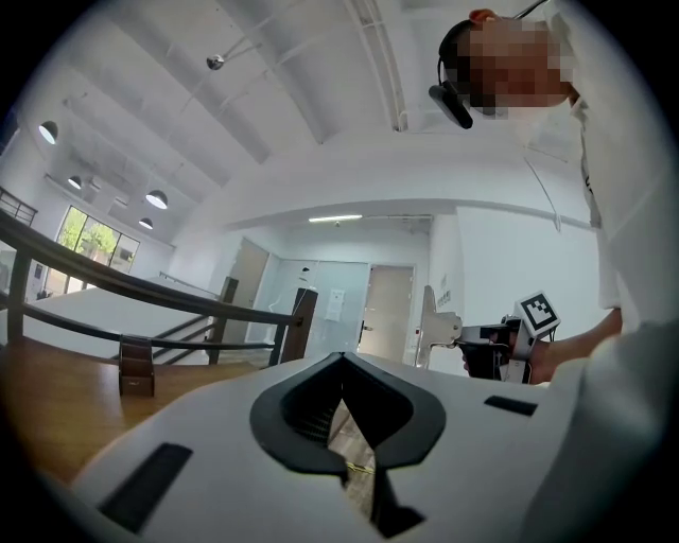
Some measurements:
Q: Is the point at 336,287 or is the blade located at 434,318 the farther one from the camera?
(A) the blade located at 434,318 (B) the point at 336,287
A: B
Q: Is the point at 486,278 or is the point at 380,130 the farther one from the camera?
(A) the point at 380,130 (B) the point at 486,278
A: A
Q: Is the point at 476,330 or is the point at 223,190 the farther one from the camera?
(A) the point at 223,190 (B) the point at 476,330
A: A
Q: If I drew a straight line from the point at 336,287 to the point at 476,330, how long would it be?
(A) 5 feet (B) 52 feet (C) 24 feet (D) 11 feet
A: D
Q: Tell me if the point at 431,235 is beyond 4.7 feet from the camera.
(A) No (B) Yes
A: B
